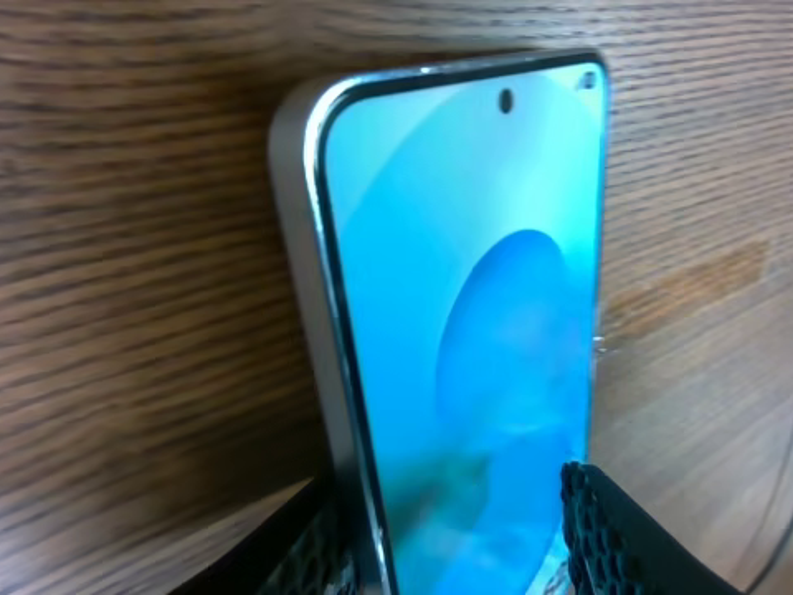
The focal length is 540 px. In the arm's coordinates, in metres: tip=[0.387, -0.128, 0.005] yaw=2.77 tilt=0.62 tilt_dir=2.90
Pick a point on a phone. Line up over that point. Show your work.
Phone: at (436, 159)
Going straight down, the gripper lands at: (466, 486)
Gap right in the picture ≈ -0.005 m
Gap up in the picture ≈ 0.057 m
Picture right, in the arm's axes = (cos(yaw), sin(yaw)) = (cos(2.77), sin(2.77)) = (-0.932, 0.363)
Picture up, in the arm's axes = (-sin(yaw), cos(yaw)) = (-0.363, -0.932)
Move = gap right · picture right + gap up · picture up = -0.005 · (-0.932, 0.363) + 0.057 · (-0.363, -0.932) = (-0.016, -0.055) m
New position = tip + move = (0.387, -0.128) + (-0.016, -0.055) = (0.371, -0.183) m
Length of the move = √((-0.016)² + (-0.055)²) = 0.057 m
Lined up before the move (within 0.02 m)? 0.057 ≥ 0.02, so no
